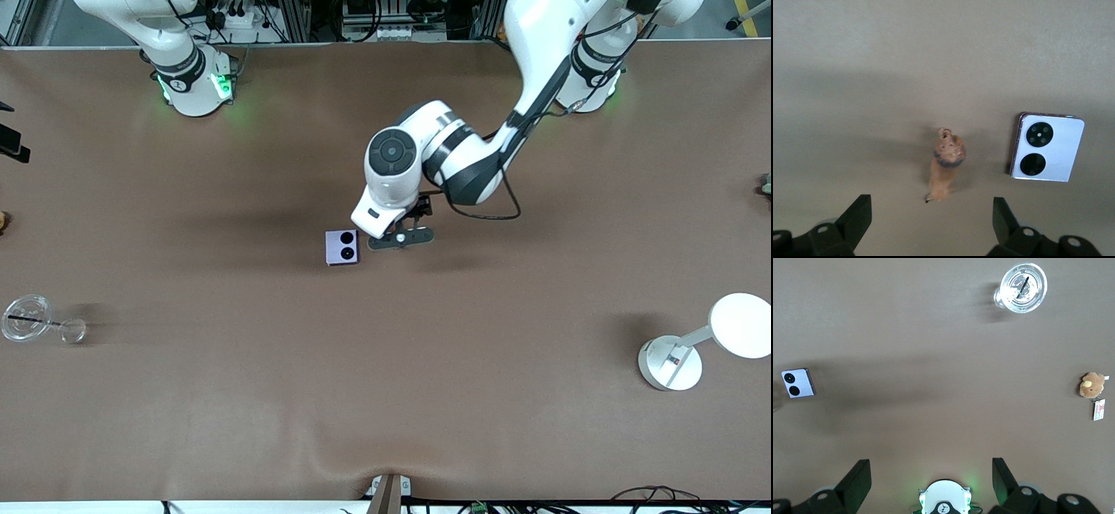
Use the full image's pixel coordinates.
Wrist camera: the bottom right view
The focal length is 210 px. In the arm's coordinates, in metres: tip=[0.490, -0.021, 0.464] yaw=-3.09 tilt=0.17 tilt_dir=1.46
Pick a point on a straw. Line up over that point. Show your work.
Straw: pixel (1023, 286)
Where the gripper would land: (944, 362)
Error right in the picture ~ 0.166 m
Error up in the picture ~ 0.179 m
Picture right, in the arm's axes = (cos(yaw), sin(yaw)) = (cos(-3.09), sin(-3.09)) = (-0.999, -0.052)
Picture up, in the arm's axes = (-sin(yaw), cos(yaw)) = (0.052, -0.999)
Move = error right * picture right + error up * picture up = 0.166 * (-0.999, -0.052) + 0.179 * (0.052, -0.999) = (-0.157, -0.187) m
Goal = tip + move = (0.490, -0.021) + (-0.157, -0.187) = (0.333, -0.208) m
Distance to move = sqrt((-0.157)**2 + (-0.187)**2) = 0.244 m
Lined up before moving (within 0.02 m)? 0.244 >= 0.02, so no
